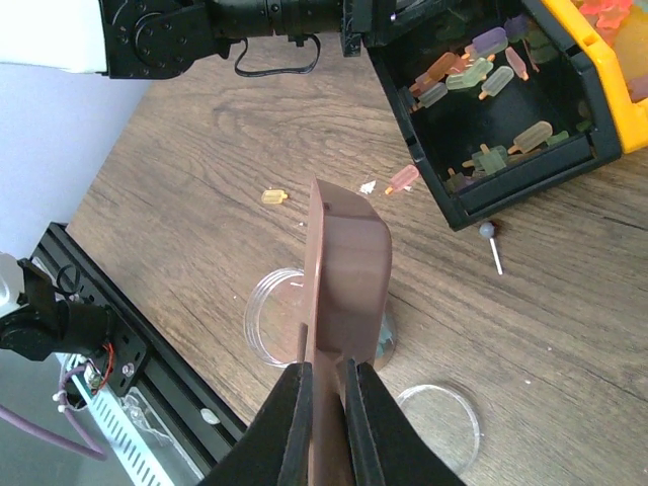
Q: Find the depth of pixel column 207, row 349. (in centimeters) Tell me briefly.
A: I'd say 43cm.
Q: Say the depth of pixel column 443, row 407. (in centimeters) Tell me briefly.
A: Estimated at 29cm.
Q: Determine the distance from pixel column 425, row 210 to pixel column 207, row 349. (in centimeters) Tell me briefly.
A: My estimate is 27cm.
Q: Which object has the greater depth, pixel column 614, row 442 or pixel column 178, row 188? Tell me briefly.
A: pixel column 178, row 188
Q: I'd like the distance from the camera to pixel column 590, row 314. (in centimeters) Tell me briefly.
A: Depth: 27cm.
Q: For this image, determine the depth of pixel column 211, row 236. (in centimeters) Tell me briefly.
A: Somewhere near 48cm.
Q: Give me the depth of pixel column 425, row 210. (in centimeters) Tell me briefly.
A: It's roughly 35cm from the lens.
Q: Pixel column 211, row 236 and pixel column 590, row 314: distance, in centimeters? Tell me briefly.
A: roughly 39cm
